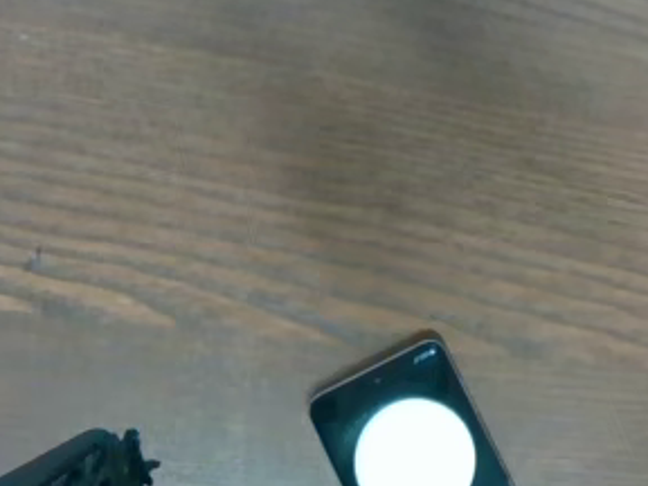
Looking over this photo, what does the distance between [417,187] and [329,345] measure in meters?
0.092

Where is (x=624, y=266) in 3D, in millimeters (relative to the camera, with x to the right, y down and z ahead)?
(160, 13, 370)

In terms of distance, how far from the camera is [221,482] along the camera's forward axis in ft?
1.134

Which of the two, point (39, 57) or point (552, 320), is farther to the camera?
point (39, 57)

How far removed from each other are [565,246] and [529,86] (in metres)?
0.093

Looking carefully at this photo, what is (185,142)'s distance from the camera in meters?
0.384

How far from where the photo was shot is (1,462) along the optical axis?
348 millimetres

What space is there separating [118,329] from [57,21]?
0.162 m

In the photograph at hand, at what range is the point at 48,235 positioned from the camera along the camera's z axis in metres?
0.372

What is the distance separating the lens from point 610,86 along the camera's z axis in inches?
15.54

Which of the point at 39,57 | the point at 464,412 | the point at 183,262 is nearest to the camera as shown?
the point at 464,412

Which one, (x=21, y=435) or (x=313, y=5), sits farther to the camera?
(x=313, y=5)

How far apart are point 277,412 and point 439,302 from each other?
93 mm

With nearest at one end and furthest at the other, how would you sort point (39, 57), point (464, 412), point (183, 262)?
point (464, 412) → point (183, 262) → point (39, 57)

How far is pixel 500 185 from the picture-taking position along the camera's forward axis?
0.380 meters

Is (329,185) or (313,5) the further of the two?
(313,5)

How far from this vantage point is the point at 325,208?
376mm

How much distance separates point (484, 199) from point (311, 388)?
0.130 metres

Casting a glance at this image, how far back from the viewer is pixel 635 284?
367 millimetres

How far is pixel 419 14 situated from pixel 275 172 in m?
0.122

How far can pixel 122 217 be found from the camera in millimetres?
374

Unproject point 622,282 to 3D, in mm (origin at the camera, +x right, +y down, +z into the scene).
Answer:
(158, 21, 368)

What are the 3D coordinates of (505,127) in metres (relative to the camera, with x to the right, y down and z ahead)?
(0.099, -0.063, 0.388)
